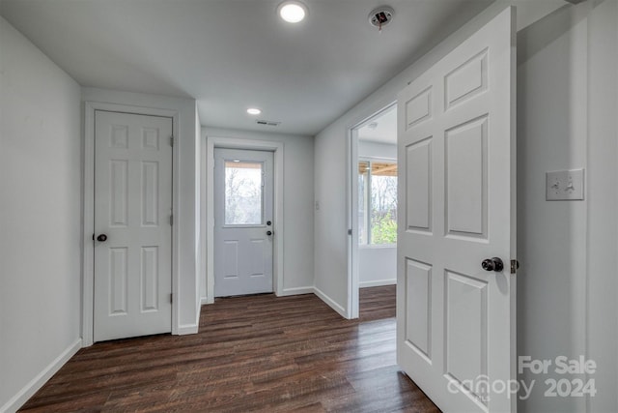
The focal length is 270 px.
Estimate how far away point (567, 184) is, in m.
1.100
